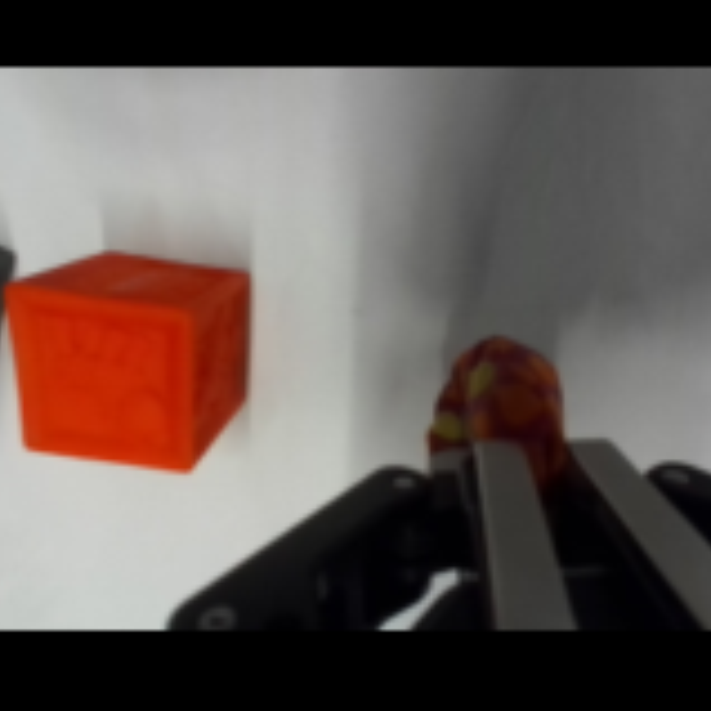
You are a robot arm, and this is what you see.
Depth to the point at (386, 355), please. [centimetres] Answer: 20.4 centimetres.
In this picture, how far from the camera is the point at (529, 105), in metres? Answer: 0.168 metres.
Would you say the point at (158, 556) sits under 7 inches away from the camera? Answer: No.
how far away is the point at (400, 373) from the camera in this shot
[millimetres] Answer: 205 millimetres.
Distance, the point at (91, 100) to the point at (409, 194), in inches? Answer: 4.4 inches.
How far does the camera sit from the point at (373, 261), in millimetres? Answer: 193 millimetres.
